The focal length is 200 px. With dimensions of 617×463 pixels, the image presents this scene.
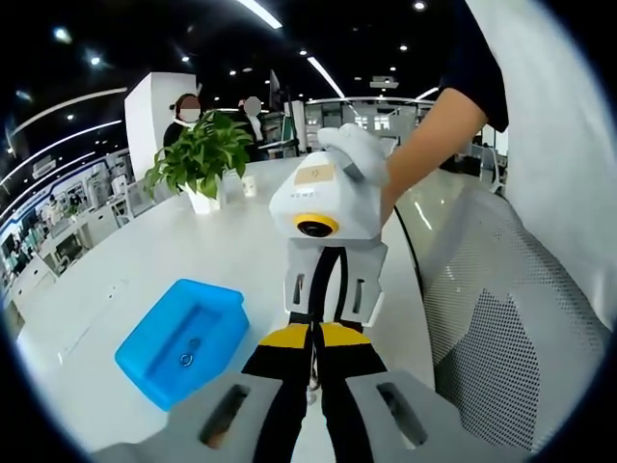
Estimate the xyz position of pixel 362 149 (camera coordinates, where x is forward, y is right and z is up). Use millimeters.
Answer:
(113, 30, 49)

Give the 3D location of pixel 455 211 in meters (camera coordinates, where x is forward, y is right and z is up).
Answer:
(0.249, 0.214, 0.031)

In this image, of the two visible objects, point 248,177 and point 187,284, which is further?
point 248,177

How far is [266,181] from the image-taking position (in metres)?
0.95

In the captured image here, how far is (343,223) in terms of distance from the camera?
0.12 meters

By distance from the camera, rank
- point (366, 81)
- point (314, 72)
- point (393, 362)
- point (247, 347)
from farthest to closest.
point (366, 81) > point (314, 72) > point (247, 347) > point (393, 362)

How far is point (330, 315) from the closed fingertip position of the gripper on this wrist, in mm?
140

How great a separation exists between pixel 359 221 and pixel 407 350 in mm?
169

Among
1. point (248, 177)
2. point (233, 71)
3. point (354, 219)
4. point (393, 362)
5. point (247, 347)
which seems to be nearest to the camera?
point (354, 219)

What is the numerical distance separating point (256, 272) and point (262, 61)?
14.209 ft

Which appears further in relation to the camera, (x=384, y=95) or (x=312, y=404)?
(x=384, y=95)

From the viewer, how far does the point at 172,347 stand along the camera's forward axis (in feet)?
0.63

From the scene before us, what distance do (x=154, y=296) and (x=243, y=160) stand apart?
1.644 feet

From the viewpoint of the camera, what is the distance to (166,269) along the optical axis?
0.36 metres

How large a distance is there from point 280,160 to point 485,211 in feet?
5.38

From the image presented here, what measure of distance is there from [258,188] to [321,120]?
533.3 cm

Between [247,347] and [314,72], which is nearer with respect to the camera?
[247,347]

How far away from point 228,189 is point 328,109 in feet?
17.50

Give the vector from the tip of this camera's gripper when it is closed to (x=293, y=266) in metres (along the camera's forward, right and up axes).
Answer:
(0.060, -0.020, 0.029)

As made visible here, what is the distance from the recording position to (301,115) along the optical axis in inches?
204.37

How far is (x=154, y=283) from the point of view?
0.32m

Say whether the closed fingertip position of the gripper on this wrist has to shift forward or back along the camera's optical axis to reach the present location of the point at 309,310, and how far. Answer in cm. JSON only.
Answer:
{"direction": "forward", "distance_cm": 4.2}

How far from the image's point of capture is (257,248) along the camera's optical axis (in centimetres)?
41.1

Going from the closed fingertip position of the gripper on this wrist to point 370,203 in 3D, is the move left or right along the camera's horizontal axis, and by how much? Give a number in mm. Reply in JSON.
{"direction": "right", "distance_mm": 35}

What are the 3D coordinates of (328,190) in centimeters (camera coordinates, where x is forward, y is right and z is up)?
(11.2, 0.9, 2.3)

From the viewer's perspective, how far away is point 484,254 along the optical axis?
184 millimetres

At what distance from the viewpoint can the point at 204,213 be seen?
650mm
